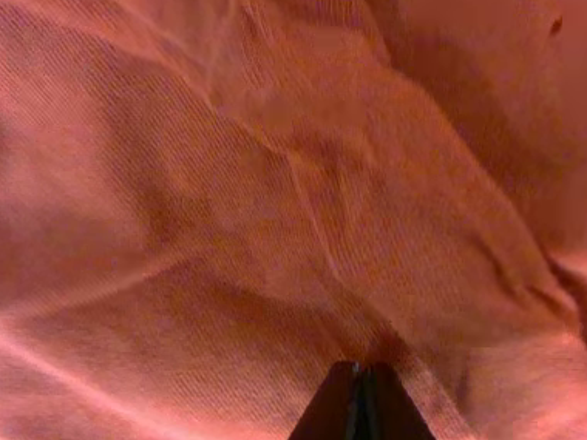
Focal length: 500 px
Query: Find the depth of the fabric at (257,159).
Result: approximately 0.093 meters
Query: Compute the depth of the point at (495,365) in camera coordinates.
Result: approximately 0.088 meters
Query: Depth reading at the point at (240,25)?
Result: approximately 0.082 meters
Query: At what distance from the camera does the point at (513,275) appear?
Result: approximately 0.083 meters
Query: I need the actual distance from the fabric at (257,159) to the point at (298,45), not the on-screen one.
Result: approximately 0.022 meters
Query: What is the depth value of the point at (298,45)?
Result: approximately 0.082 meters
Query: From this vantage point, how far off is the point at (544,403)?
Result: approximately 0.088 meters
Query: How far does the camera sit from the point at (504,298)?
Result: approximately 0.084 meters
